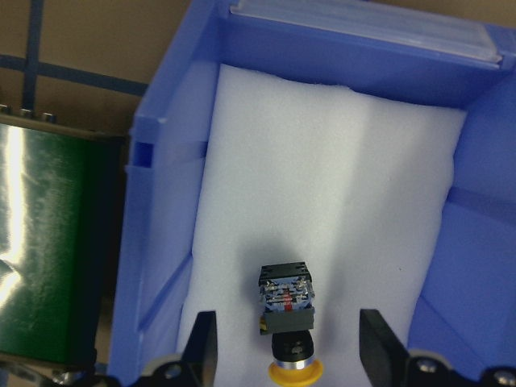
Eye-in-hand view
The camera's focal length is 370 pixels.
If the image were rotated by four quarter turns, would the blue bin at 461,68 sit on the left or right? Right.
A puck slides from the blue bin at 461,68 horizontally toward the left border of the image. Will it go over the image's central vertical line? Yes.
